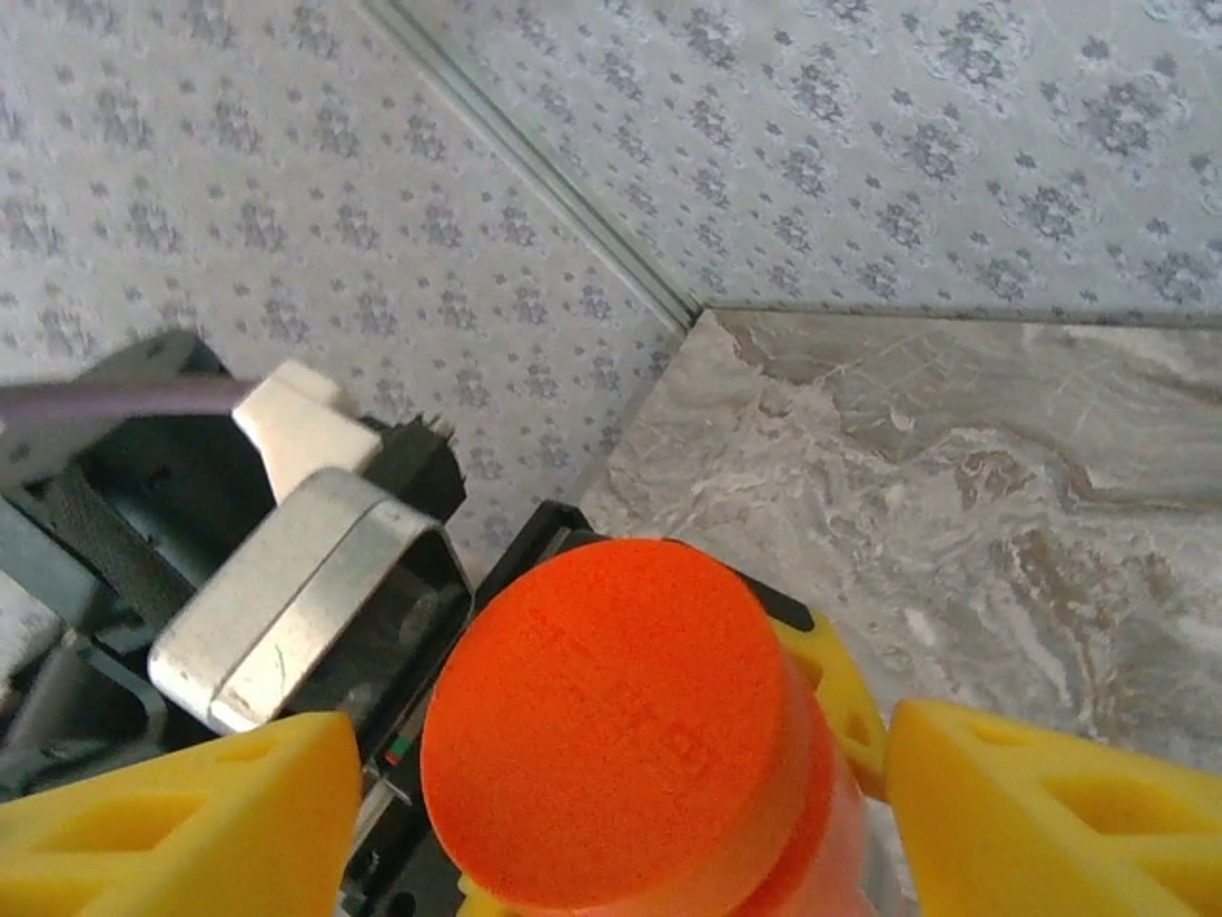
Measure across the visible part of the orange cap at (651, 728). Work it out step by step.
Physical size ≈ 5.0 cm
Edge pixels: (424, 728), (810, 728)
Apparent size = 810 - 424 = 386 px
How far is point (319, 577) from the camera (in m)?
0.108
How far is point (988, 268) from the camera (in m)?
0.568
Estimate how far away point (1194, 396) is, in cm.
45.9
